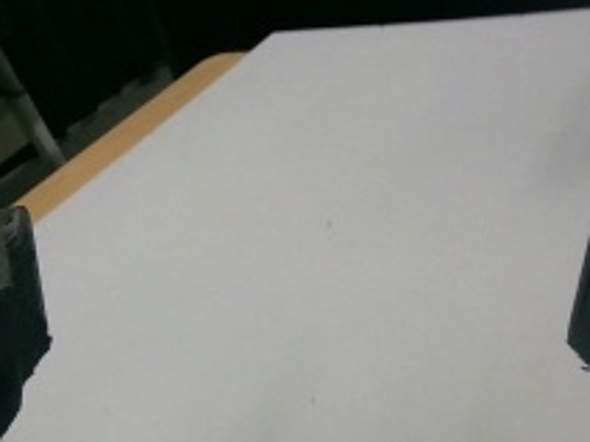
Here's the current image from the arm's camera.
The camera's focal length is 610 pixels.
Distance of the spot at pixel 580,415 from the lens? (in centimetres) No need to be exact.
22cm
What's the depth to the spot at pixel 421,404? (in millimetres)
236mm
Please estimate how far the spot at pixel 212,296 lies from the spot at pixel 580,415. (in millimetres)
185mm
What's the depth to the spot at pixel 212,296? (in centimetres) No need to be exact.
33cm
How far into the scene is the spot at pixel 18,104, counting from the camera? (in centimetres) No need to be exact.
178cm
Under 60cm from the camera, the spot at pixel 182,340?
yes
